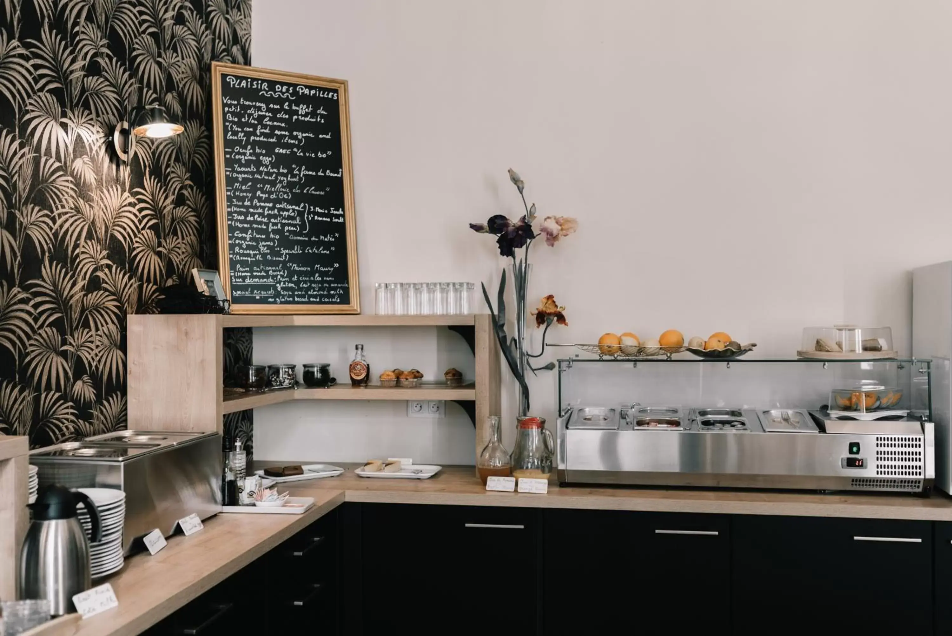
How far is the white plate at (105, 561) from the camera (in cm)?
181.3
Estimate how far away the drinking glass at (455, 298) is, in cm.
297.9
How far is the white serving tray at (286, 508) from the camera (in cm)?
242.0
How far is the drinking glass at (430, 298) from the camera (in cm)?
298.6
